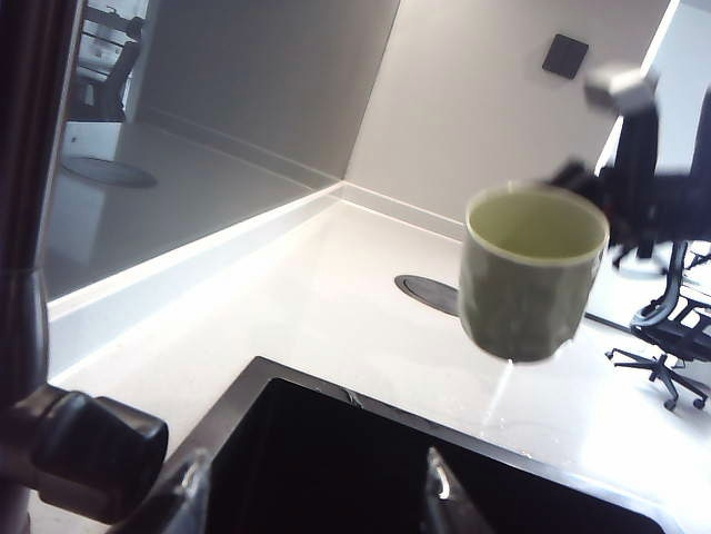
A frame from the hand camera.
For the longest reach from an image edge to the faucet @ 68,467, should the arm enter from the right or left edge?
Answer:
Right
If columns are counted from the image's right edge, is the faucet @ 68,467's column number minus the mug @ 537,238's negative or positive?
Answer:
Positive
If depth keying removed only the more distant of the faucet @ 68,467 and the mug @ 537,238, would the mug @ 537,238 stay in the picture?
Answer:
No
